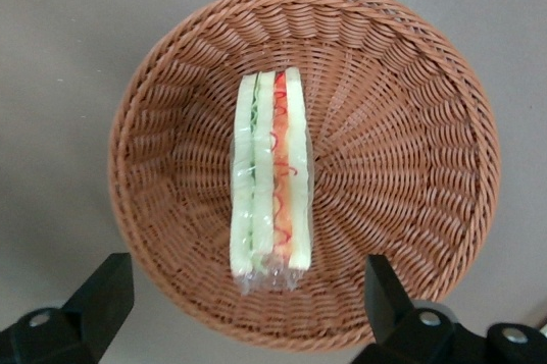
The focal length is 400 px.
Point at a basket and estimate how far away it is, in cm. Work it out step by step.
Position in the image: (401, 170)
Opposite edges: (139, 260), (469, 67)
Size in the image = √((469 − 139)² + (260 − 67)²) = 382 px
Actual size ≈ 28.9 cm
Depth = focal length × actual size / size in the image = 400 × 28.9 / 382 = 30.3 cm
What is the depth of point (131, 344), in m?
0.398
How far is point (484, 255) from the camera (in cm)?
36.3
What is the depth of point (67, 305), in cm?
11.4
